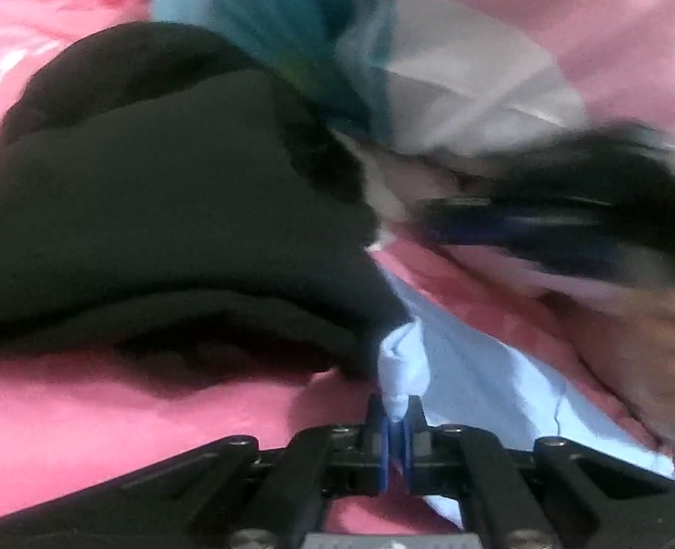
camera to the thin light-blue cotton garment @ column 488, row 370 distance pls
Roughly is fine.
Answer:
It's 25 cm away.
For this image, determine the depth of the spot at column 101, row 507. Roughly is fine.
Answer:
About 6 cm from the camera.
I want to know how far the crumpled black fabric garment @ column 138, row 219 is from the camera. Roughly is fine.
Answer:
12 cm, roughly.
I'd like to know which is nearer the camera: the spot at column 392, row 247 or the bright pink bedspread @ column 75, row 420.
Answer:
The bright pink bedspread @ column 75, row 420 is closer.
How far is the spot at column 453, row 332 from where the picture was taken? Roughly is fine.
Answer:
It's about 26 cm away.
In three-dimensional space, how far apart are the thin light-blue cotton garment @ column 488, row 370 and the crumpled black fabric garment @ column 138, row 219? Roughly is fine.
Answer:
Close to 20 cm.
